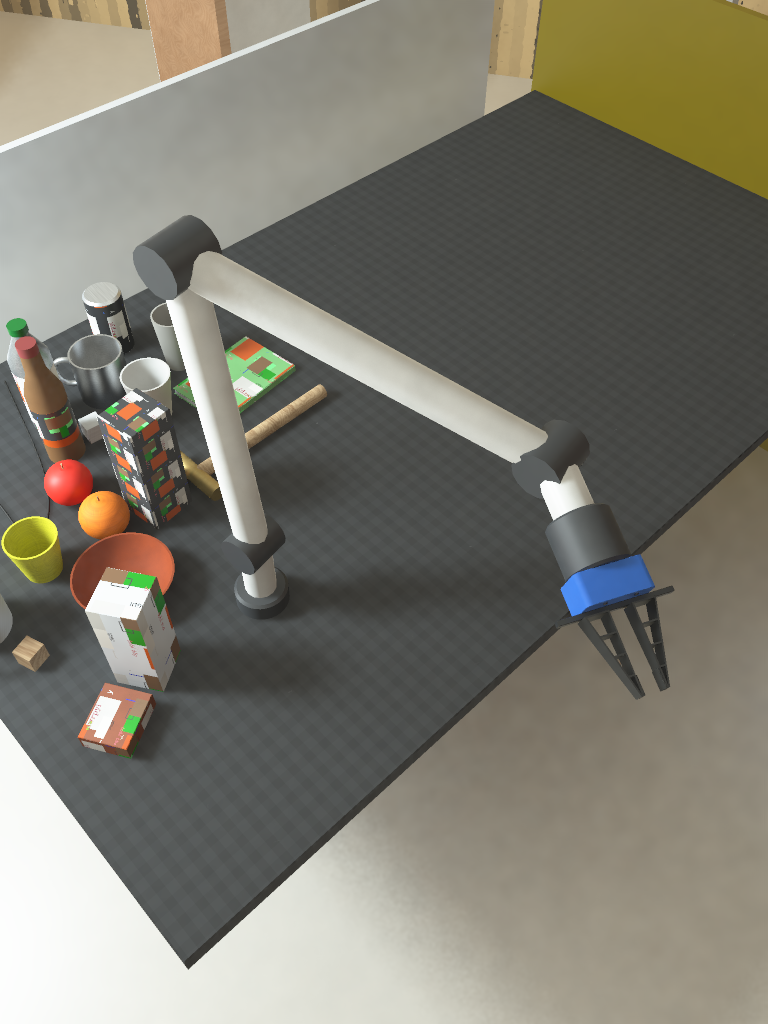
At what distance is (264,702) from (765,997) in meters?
1.05

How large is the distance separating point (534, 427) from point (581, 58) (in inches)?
61.15

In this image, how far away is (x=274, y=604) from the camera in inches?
50.95

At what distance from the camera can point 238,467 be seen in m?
1.10

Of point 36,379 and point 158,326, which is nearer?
point 36,379

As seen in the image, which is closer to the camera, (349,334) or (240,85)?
(349,334)

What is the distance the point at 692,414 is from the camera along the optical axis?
157.9cm

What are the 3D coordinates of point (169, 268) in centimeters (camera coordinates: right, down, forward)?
(-20.3, -23.0, 86.9)

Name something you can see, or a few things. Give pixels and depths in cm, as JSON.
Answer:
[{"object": "can", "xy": [108, 313], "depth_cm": 158.4}]

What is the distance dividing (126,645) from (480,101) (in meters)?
1.89

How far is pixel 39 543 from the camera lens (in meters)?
1.37

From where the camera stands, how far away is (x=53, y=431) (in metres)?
1.44

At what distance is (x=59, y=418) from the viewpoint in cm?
142.7

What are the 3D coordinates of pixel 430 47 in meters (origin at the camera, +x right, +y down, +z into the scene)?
(0.111, -1.108, 2.196)

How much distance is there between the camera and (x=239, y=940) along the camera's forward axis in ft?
5.33

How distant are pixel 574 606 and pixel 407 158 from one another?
1476mm

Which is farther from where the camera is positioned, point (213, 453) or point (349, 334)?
point (213, 453)

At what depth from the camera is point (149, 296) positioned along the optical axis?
177.2cm
